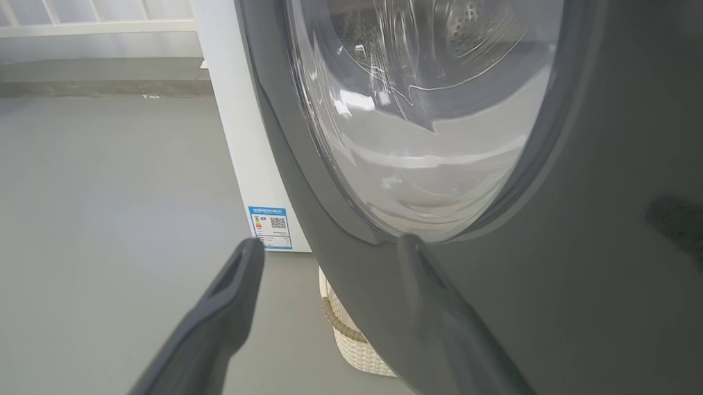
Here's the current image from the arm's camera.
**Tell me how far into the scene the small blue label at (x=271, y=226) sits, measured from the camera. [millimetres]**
Estimated at 607 mm.

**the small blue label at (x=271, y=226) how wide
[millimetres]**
It's about 64 mm across.

